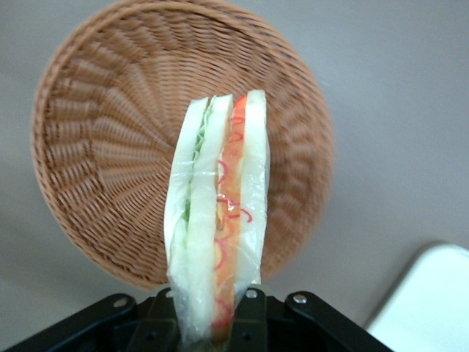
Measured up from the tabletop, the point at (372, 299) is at 0.0 cm.
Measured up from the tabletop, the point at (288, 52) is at 6.1 cm.
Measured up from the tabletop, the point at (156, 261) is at 3.5 cm.
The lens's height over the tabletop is 31.5 cm.
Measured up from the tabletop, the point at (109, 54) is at 3.6 cm.
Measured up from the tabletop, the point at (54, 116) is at 4.8 cm.
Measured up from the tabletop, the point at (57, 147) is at 4.5 cm.
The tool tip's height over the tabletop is 17.1 cm.
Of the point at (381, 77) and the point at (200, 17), the point at (200, 17) is higher.
